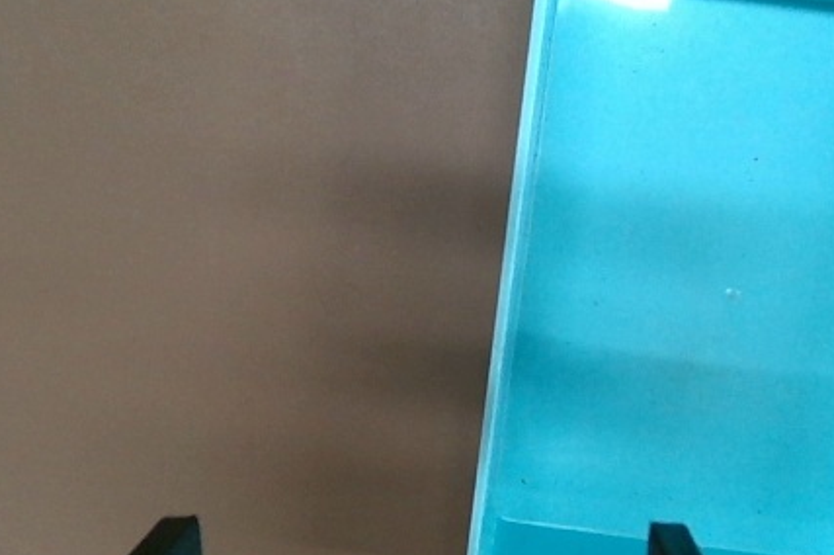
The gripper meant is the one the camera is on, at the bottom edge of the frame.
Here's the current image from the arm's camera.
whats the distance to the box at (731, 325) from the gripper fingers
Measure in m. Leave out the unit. 0.276
